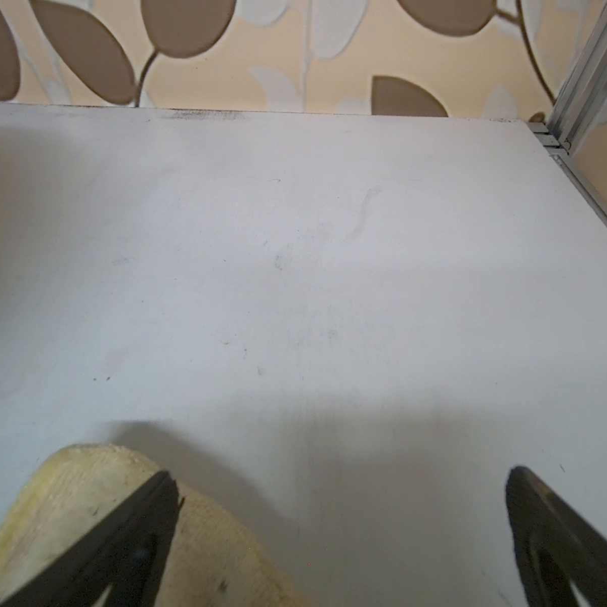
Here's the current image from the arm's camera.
sideways move needed to align with the pale yellow cloth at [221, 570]?
Answer: left by 3.9 cm
Teleop question: on the wrist feed, do I drive up or down to aim at the pale yellow cloth?
Answer: down
